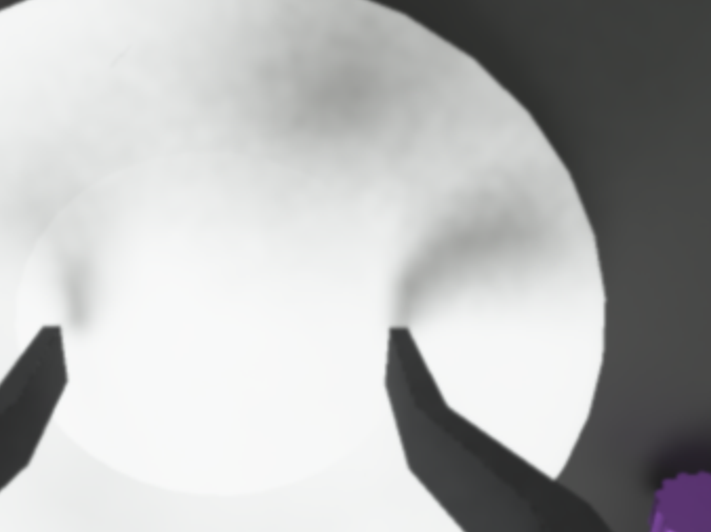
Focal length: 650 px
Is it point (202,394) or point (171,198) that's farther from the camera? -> The more distant is point (202,394).
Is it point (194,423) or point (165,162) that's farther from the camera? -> The more distant is point (194,423).
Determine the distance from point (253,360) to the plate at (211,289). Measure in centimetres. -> About 2.4 cm apart.
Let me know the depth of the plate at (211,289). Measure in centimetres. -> Approximately 16.1 cm.
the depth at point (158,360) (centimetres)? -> 16.8 cm or so.
